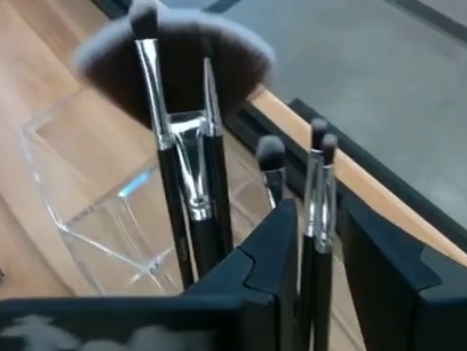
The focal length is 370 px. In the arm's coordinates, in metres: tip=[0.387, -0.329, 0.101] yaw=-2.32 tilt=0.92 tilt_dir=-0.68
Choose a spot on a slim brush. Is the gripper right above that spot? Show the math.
Slim brush: at (318, 199)
Spot straight below the gripper: (325, 228)
Gap right in the image: about -0.003 m
Gap up in the image: about 0.007 m
Image right, in the arm's axes = (cos(yaw), sin(yaw)) = (cos(-2.32), sin(-2.32)) = (-0.681, -0.732)
Image up, in the arm's axes = (-sin(yaw), cos(yaw)) = (0.732, -0.681)
Move = gap right * image right + gap up * image up = -0.003 * (-0.681, -0.732) + 0.007 * (0.732, -0.681) = (0.007, -0.003) m
New position = tip + move = (0.387, -0.329) + (0.007, -0.003) = (0.394, -0.332) m
Distance to move = sqrt(0.007^2 + (-0.003)^2) = 0.008 m
Lined up (within 0.02 m)? 0.008 < 0.02, so yes
